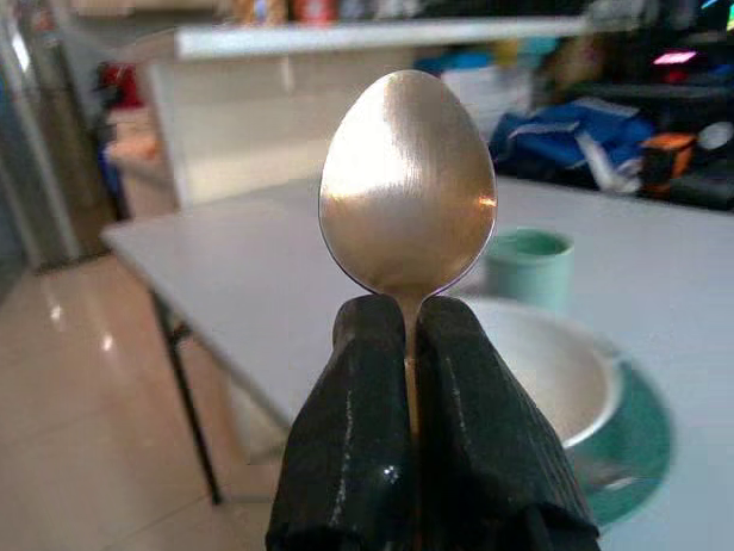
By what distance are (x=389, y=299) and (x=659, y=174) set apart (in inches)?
35.73

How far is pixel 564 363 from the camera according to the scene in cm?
32.2

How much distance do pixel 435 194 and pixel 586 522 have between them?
80mm

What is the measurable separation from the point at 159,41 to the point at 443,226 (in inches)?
32.21

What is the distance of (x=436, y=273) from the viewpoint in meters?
0.119

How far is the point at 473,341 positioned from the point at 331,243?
5.4 cm

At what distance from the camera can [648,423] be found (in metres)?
0.293

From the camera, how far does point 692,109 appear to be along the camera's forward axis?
3.189 feet

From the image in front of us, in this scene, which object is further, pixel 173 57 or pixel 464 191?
pixel 173 57

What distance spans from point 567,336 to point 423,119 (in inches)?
9.84

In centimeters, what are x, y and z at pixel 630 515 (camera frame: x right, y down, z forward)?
(13.2, 12.1, 24.1)

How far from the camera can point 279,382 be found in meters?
0.398

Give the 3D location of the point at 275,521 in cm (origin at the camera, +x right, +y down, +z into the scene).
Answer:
(-1.2, 3.2, 6.2)

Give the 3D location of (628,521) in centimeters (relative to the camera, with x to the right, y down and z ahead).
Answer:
(14.0, 13.1, 25.7)

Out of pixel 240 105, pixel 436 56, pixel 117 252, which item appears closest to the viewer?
pixel 117 252

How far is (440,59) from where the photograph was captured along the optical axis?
1.103m

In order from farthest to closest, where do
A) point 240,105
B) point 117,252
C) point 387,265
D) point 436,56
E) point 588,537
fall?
point 436,56
point 240,105
point 117,252
point 387,265
point 588,537

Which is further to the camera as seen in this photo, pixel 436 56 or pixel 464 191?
pixel 436 56

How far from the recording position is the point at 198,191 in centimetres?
93.3

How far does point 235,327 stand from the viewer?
49.0cm

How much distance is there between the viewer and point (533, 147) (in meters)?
0.937

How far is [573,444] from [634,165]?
2.571 ft

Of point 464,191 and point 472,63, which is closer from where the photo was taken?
point 464,191
